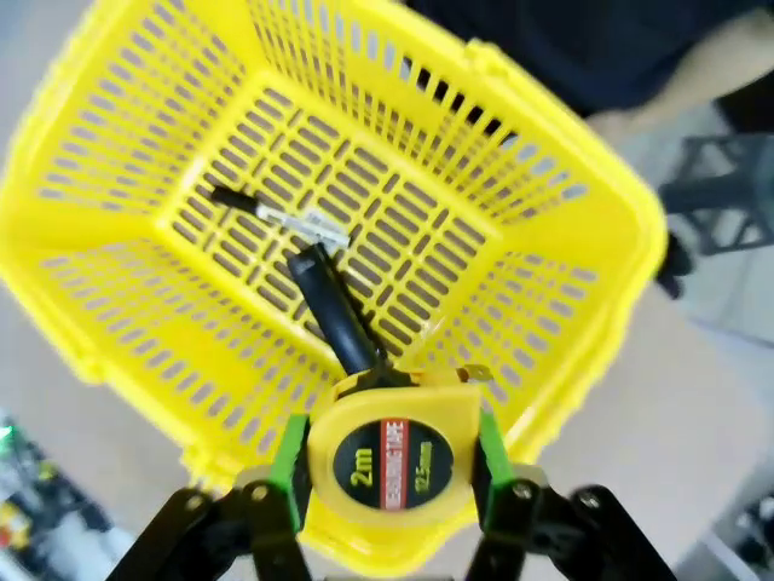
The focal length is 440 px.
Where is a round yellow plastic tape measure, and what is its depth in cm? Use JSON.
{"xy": [391, 448], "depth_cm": 12.3}
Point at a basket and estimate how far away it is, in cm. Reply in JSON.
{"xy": [506, 248], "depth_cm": 36.4}
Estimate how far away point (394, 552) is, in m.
0.221
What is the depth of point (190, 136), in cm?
34.1
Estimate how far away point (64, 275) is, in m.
0.239
